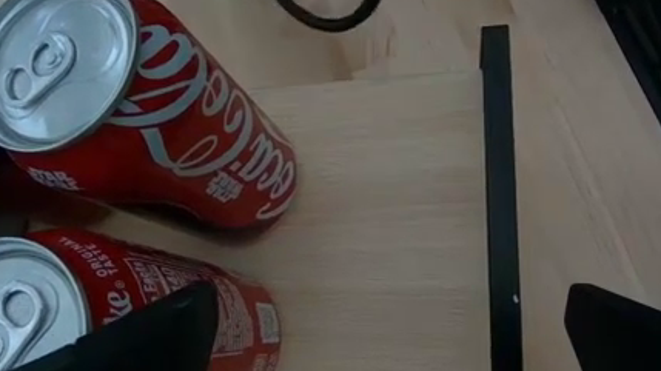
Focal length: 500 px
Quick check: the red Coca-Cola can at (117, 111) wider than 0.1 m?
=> no
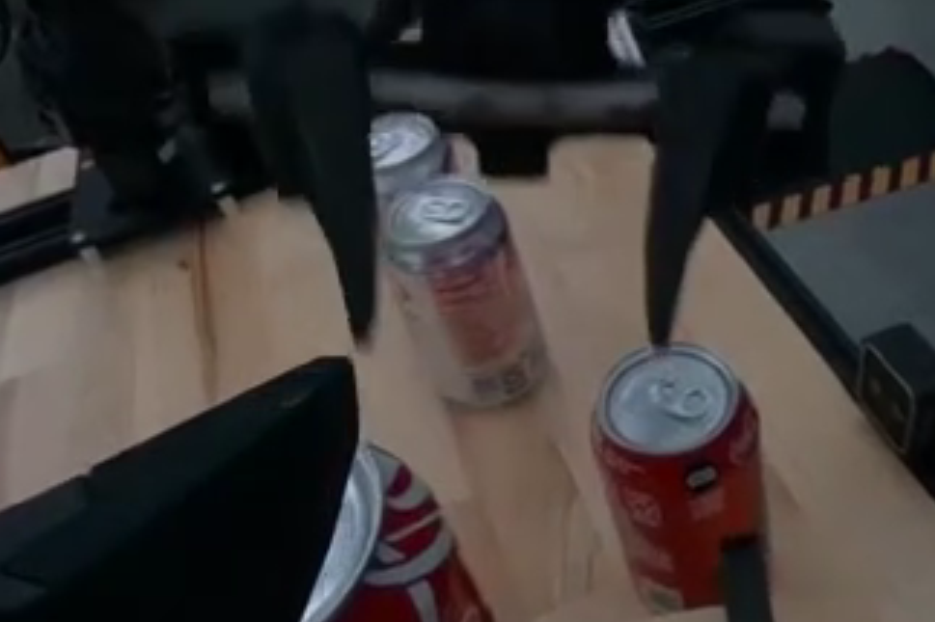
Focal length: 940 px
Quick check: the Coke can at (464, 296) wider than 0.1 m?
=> no
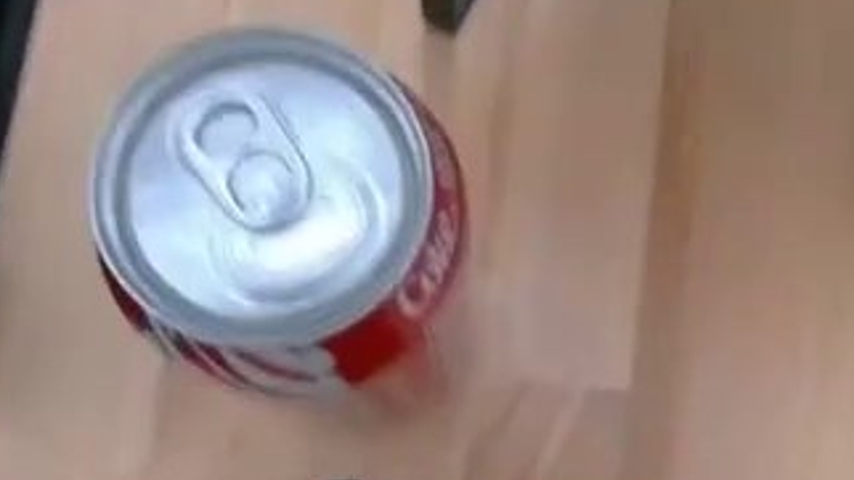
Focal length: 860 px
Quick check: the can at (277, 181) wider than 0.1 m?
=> no
